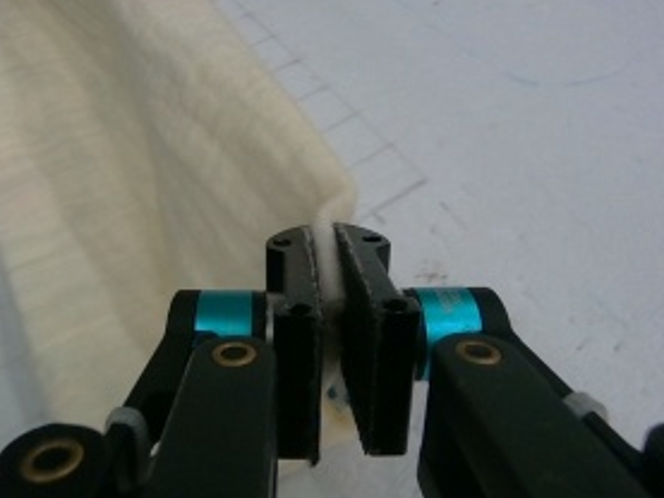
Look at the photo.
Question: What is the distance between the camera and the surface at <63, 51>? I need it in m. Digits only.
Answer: 0.206

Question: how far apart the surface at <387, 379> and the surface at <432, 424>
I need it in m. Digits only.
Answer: 0.009

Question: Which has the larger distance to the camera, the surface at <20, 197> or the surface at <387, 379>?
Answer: surface at <20, 197>

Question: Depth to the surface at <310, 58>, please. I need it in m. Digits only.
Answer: 0.219

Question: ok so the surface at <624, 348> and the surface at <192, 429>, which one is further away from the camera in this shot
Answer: surface at <624, 348>

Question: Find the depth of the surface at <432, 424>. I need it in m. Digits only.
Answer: 0.072

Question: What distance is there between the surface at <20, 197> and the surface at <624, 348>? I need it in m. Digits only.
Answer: 0.199

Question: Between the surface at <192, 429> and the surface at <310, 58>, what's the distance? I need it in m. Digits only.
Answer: 0.192

